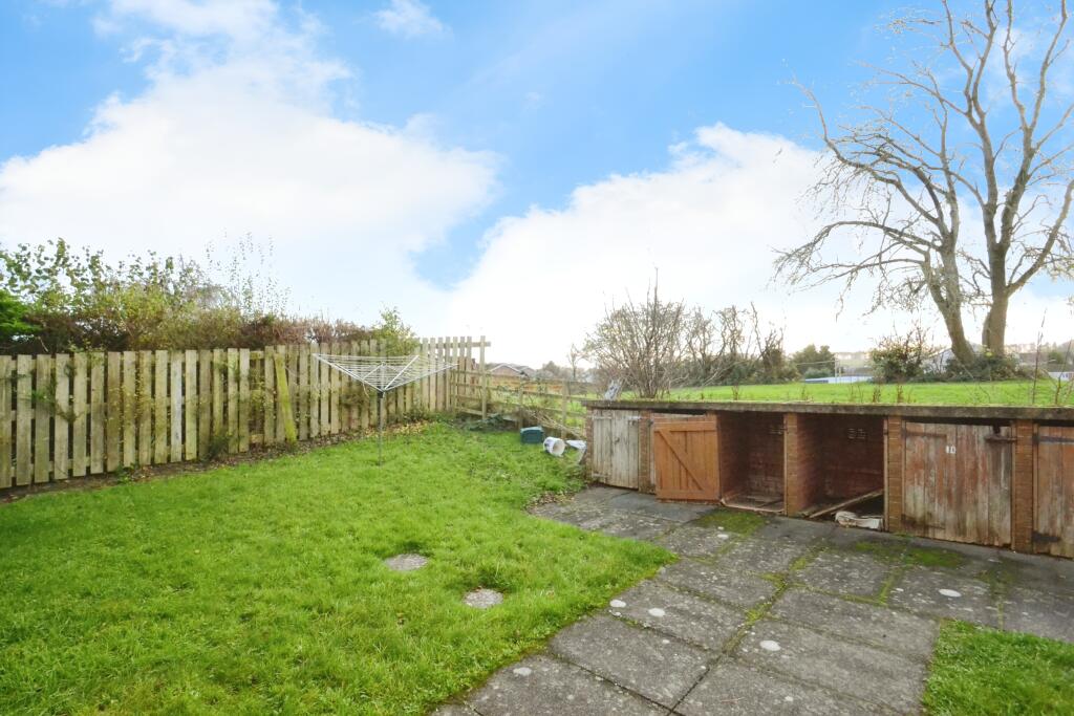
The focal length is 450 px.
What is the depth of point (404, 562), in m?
3.855
